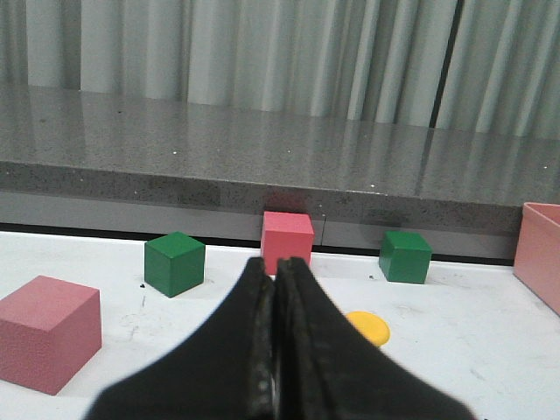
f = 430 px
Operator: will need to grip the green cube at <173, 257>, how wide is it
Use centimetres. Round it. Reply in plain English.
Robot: 6 cm wide.
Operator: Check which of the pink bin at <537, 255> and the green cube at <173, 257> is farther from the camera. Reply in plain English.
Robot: That would be the pink bin.
